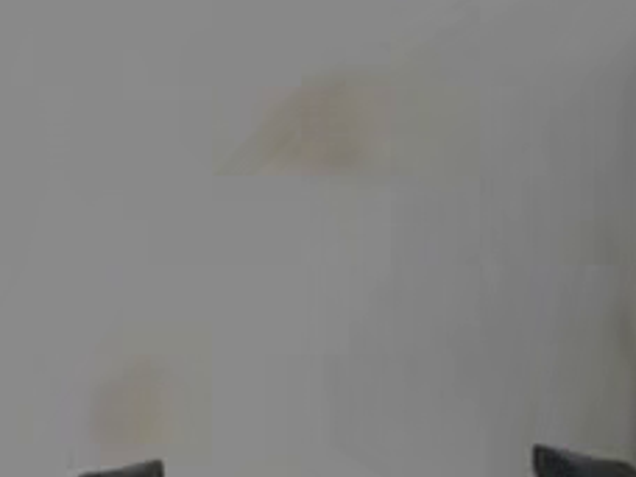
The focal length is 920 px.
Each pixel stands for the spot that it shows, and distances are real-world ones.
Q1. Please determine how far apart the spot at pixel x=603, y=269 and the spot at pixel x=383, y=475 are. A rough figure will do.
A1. 9 inches

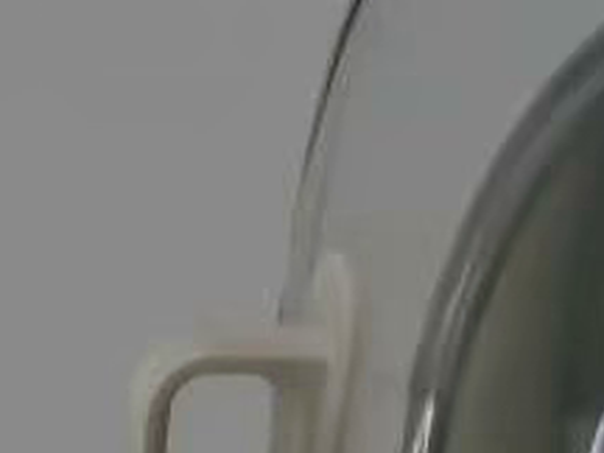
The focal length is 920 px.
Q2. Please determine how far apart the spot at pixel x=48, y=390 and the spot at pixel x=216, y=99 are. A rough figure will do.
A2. 7 inches

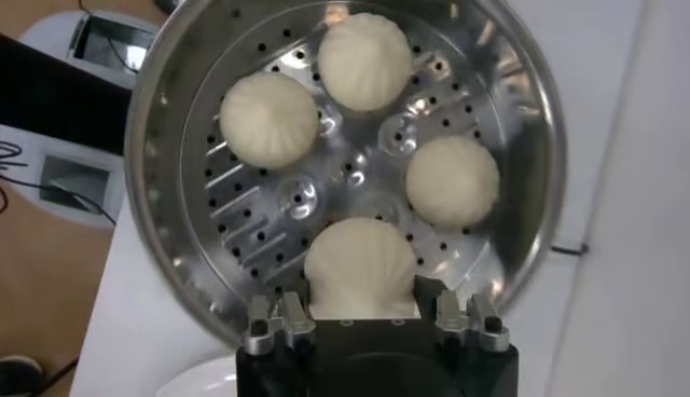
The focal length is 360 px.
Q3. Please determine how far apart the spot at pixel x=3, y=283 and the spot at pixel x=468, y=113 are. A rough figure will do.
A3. 59 inches

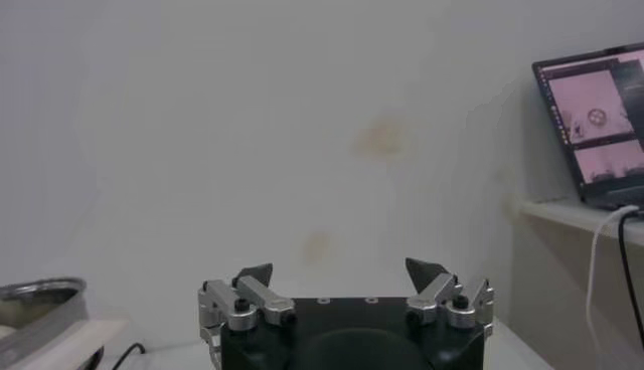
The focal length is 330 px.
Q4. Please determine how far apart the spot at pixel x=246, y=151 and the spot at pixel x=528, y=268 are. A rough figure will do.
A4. 23 inches

